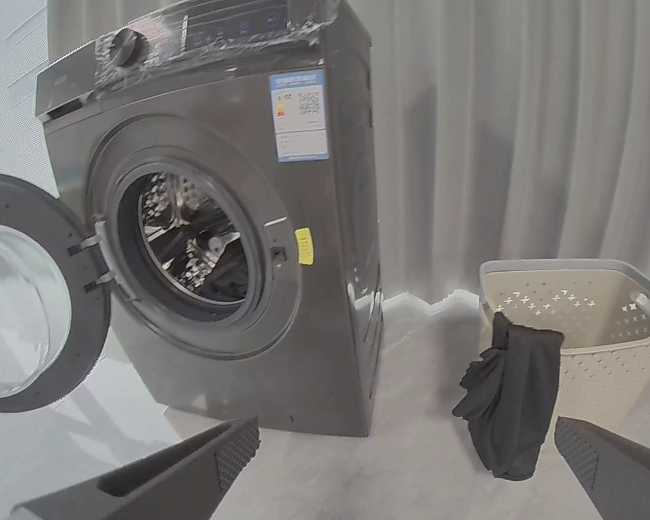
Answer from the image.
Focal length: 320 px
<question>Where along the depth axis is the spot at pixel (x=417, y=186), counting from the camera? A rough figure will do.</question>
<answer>93cm</answer>
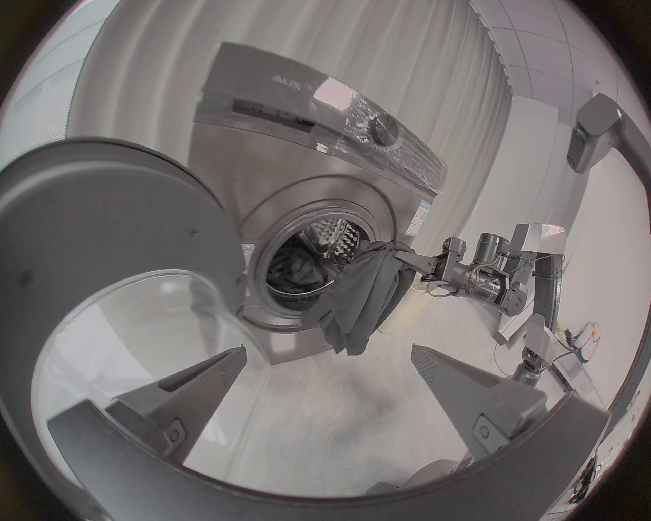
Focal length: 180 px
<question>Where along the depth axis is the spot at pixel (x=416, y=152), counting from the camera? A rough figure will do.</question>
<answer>32cm</answer>
